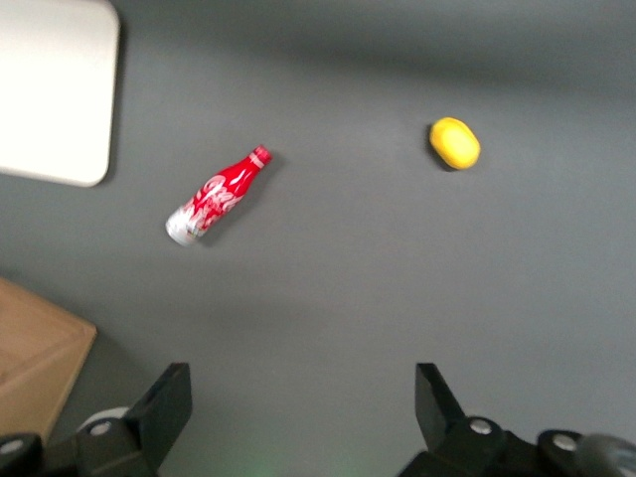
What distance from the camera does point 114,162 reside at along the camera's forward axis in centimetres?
60.2

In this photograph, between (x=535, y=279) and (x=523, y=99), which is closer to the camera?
(x=523, y=99)

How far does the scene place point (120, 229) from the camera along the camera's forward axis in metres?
0.621

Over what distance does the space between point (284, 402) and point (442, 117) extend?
54.6 centimetres

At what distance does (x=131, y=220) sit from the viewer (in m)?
0.618

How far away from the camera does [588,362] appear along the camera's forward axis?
65.6 cm

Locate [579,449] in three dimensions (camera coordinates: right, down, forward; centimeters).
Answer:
(5.9, 4.8, 8.7)

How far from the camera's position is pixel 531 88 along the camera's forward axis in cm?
57.6

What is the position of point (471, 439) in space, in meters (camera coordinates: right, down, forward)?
(0.035, 0.048, 0.090)

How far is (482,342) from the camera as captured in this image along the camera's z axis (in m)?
0.650

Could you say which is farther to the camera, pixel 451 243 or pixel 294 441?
pixel 294 441

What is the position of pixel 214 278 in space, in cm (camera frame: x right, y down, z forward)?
(-18.0, 6.6, 63.4)

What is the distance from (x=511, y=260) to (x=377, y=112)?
0.324m

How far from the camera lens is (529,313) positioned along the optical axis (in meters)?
0.640

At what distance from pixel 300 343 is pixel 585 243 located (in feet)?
1.633

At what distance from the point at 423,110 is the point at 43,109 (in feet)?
1.925

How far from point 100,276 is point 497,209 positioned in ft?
2.166

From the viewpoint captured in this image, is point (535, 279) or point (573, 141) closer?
point (573, 141)

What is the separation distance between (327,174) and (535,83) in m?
0.343

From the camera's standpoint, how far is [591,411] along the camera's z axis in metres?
0.673

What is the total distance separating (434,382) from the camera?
12.1 centimetres
